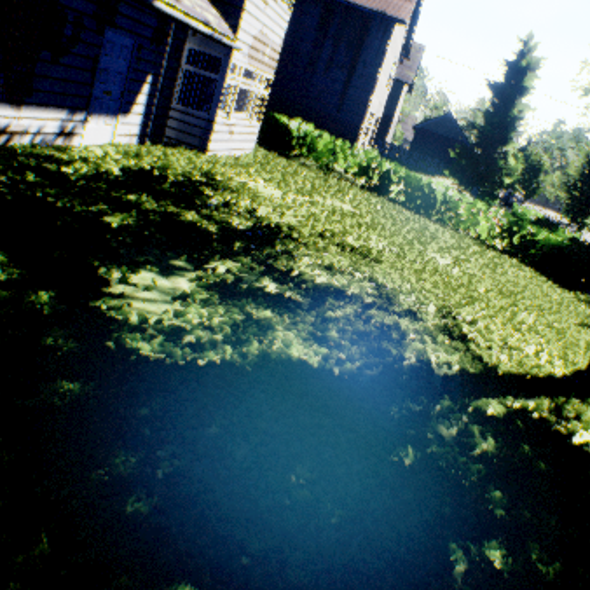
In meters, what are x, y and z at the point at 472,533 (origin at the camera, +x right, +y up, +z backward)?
(1.33, -1.77, -4.09)

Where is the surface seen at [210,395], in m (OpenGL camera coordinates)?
(-0.62, -0.78, -4.67)

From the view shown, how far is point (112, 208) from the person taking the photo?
8091mm

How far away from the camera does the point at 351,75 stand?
25.4 meters

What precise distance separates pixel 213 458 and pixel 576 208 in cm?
3160

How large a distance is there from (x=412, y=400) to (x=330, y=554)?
272cm

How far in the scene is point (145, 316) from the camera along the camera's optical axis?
18.0 ft

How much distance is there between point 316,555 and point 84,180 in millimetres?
7332

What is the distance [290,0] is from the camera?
16897 millimetres

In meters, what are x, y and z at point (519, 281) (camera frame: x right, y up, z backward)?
(7.25, 0.42, -17.06)

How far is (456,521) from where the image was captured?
4196 mm

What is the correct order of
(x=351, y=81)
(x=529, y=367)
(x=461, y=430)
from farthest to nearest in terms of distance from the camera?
1. (x=351, y=81)
2. (x=529, y=367)
3. (x=461, y=430)

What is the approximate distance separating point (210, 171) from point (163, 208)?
373 centimetres

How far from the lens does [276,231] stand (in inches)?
406

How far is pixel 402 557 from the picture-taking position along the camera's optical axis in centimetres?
366

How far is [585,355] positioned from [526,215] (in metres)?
22.8

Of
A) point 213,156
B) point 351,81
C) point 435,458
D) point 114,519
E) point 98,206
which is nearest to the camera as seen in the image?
point 114,519

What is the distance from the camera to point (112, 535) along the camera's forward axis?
3.22 meters

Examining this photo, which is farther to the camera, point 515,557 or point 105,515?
point 515,557

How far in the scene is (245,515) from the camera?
140 inches

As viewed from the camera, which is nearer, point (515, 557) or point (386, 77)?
point (515, 557)

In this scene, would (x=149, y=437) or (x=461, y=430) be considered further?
(x=461, y=430)

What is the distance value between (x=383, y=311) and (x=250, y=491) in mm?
4550
